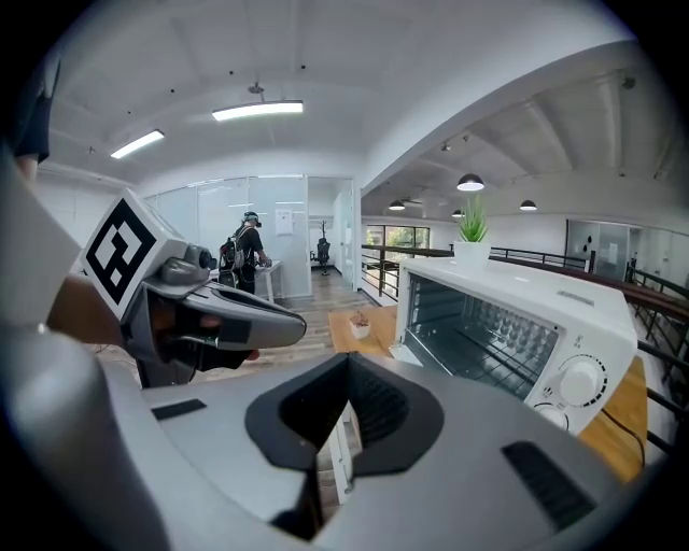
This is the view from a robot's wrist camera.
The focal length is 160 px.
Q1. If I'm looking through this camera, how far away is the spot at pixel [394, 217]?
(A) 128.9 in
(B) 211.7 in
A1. (B)

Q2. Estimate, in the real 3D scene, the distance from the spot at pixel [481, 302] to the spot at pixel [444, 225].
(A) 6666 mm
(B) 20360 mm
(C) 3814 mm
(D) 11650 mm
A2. (A)

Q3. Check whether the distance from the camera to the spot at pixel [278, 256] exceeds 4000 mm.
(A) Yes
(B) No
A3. (B)

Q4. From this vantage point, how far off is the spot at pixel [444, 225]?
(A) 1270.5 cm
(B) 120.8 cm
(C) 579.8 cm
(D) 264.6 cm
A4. (C)

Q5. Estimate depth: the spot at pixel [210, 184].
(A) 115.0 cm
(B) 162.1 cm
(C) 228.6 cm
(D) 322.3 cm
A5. (C)

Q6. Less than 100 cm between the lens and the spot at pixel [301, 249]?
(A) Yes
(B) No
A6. (B)

